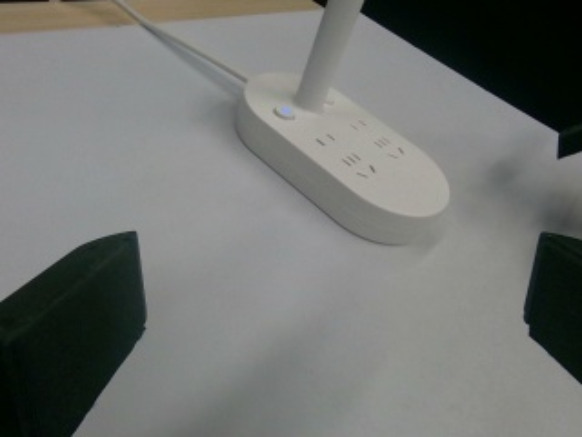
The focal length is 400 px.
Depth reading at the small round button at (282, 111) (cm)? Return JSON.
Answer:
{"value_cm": 28.6}
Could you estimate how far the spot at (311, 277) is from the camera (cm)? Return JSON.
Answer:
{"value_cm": 23.4}
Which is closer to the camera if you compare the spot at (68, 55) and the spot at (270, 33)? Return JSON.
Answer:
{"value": "spot at (68, 55)"}
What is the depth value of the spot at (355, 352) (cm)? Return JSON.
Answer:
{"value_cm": 20.9}
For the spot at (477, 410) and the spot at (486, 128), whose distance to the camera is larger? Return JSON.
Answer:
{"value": "spot at (486, 128)"}
